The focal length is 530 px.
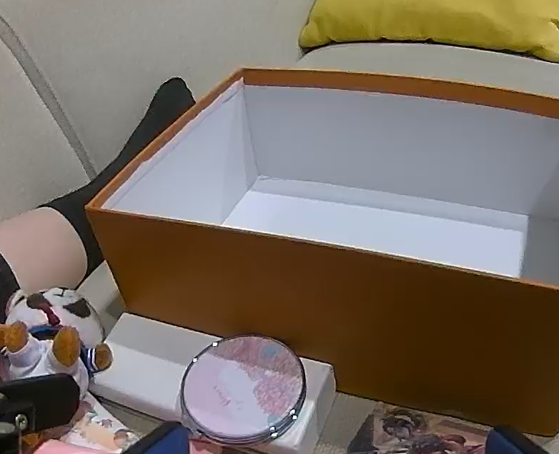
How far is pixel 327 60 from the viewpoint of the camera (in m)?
0.83

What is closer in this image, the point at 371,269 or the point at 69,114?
the point at 371,269

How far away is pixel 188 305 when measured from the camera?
32.2 centimetres

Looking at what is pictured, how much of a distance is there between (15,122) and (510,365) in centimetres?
49.0

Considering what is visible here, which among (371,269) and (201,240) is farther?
(201,240)

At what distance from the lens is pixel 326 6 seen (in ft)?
2.91

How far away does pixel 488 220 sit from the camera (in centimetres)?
42.4

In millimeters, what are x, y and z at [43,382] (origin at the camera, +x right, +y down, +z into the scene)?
(-83, 51, 167)

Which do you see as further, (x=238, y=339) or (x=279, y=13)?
(x=279, y=13)

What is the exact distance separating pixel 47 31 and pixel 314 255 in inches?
18.22

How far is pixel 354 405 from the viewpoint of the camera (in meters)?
0.31

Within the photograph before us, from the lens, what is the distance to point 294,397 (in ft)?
0.90

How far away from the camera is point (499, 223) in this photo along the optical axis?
420 millimetres

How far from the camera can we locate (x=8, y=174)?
0.48 meters

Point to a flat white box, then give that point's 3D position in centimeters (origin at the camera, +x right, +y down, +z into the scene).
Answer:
(141,365), at (-8.8, 8.5, 32.2)

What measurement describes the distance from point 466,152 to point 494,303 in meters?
0.22

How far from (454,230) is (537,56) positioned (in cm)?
48.9

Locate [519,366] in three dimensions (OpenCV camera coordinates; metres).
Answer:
(0.119, 0.068, 0.242)
